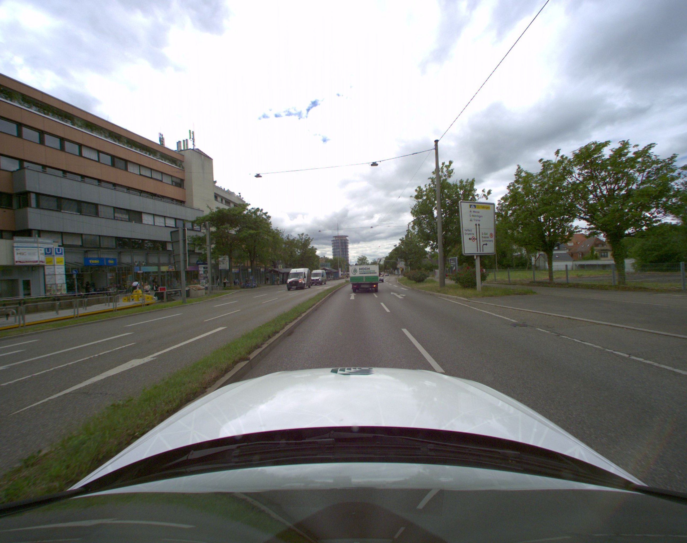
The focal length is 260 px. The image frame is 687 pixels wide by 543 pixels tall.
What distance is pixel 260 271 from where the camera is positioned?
6253 centimetres

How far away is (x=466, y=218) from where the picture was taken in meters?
14.3

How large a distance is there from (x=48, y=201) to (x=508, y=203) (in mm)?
49162

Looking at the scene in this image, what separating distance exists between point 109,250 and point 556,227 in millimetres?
43632

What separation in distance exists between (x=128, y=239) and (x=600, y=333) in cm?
4622

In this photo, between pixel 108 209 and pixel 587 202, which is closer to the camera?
pixel 587 202

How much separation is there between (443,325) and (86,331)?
40.3 feet

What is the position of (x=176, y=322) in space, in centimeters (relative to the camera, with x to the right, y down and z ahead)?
(-667, 200, 999)

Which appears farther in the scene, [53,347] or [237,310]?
[237,310]

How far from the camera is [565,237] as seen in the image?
16404mm

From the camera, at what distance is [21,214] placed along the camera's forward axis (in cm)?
2613

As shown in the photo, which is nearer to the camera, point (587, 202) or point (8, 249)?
point (587, 202)

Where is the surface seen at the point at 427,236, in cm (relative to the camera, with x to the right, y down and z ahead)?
(634, -266, 2061)

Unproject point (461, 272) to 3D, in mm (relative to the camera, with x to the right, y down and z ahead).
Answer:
(7609, 181, 17350)

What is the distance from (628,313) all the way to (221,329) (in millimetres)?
11741

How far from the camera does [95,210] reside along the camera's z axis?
3146cm

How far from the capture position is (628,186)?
549 inches

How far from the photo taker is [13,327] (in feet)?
34.5

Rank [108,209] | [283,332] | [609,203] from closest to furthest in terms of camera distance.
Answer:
[283,332], [609,203], [108,209]

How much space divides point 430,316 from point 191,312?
11649mm

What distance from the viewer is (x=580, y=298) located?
34.6 ft

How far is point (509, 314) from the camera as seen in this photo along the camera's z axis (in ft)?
28.4

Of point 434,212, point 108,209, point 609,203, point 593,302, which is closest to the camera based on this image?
point 593,302
